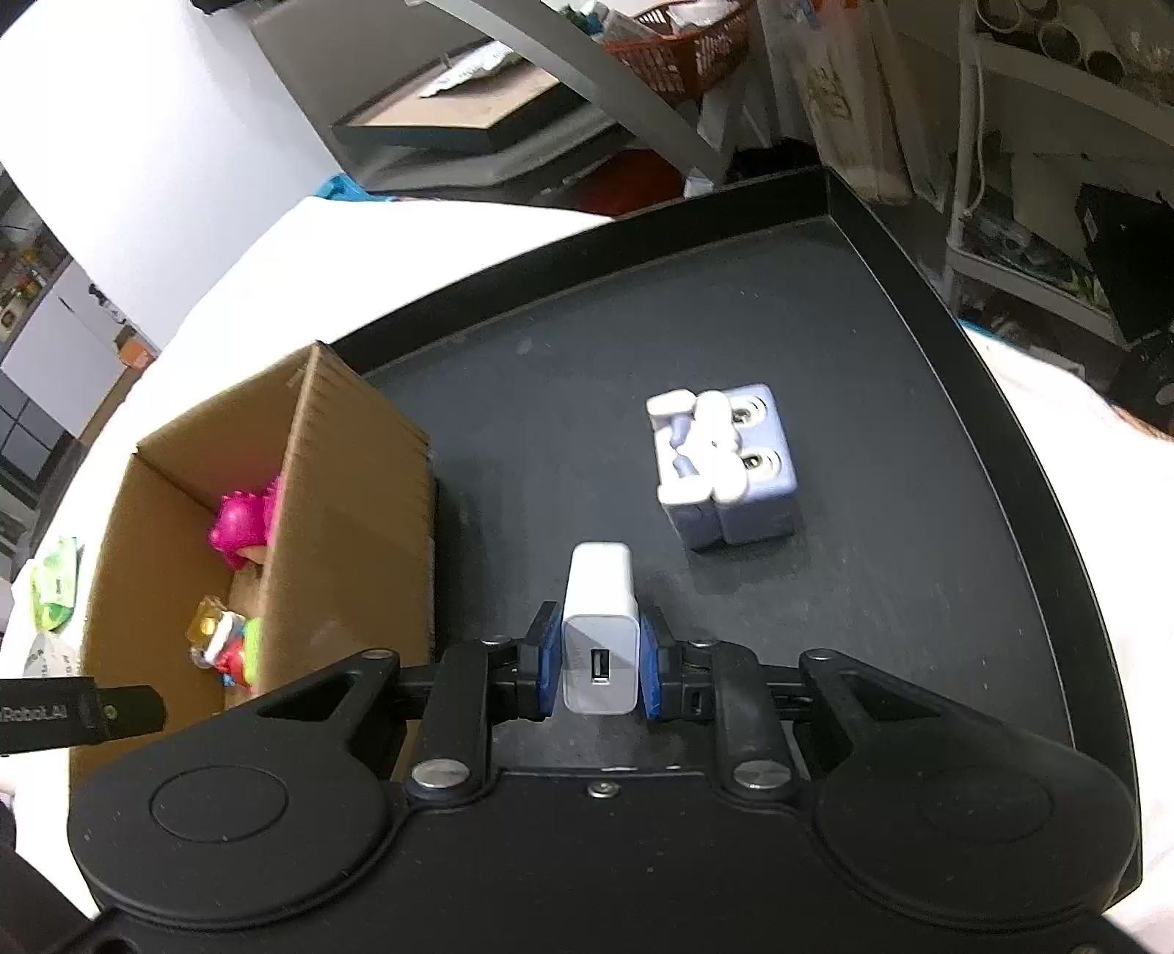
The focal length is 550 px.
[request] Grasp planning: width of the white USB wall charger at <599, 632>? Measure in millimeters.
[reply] Approximately 18 millimeters
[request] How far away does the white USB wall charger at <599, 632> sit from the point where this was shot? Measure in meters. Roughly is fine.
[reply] Approximately 0.12 meters
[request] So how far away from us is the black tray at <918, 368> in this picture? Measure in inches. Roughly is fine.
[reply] Approximately 8 inches
